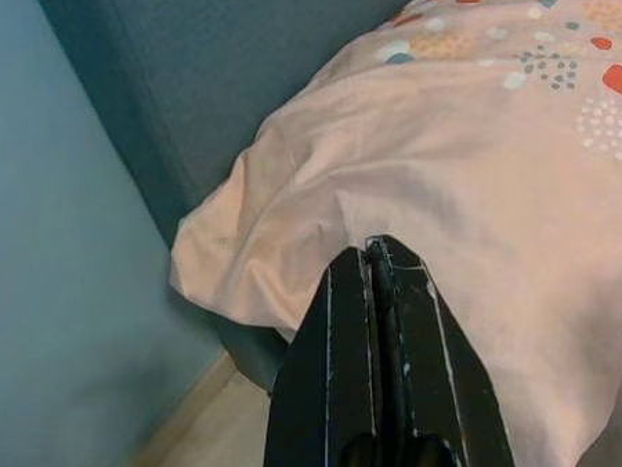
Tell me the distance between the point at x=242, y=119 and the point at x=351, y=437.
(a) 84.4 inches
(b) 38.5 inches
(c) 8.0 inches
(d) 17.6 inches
d
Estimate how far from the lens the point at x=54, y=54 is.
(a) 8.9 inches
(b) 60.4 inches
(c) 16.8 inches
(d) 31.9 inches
c
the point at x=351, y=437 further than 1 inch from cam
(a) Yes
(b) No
a
